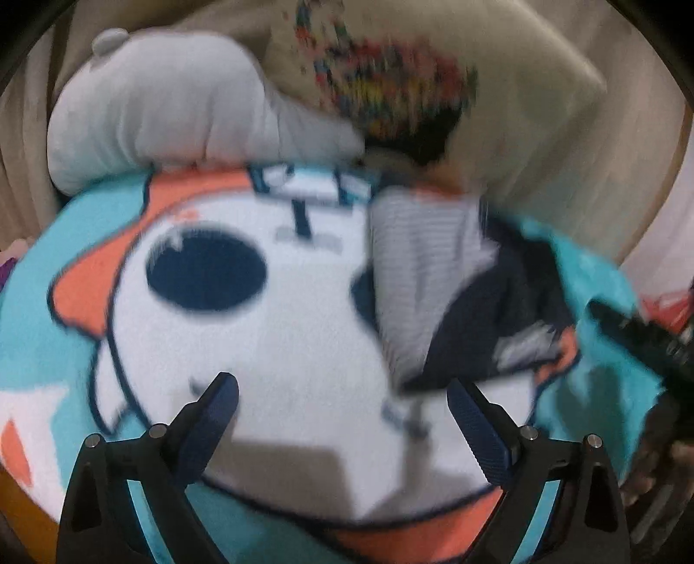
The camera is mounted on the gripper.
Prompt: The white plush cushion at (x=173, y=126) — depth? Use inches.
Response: The white plush cushion at (x=173, y=126) is at a depth of 7.3 in.

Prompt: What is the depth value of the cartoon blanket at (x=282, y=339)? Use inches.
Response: The distance between the lens and the cartoon blanket at (x=282, y=339) is 6.0 in.

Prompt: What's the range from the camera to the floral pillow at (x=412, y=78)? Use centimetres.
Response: Relative to the camera, the floral pillow at (x=412, y=78) sits at a depth of 17.3 cm.

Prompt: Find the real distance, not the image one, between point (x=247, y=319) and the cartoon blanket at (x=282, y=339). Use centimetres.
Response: The vector from point (x=247, y=319) to the cartoon blanket at (x=282, y=339) has a length of 2.6 cm.

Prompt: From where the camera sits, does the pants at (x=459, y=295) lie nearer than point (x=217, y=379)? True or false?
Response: false

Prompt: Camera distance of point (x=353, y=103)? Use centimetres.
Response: Along the camera's viewing axis, point (x=353, y=103) is 21.5 cm out.

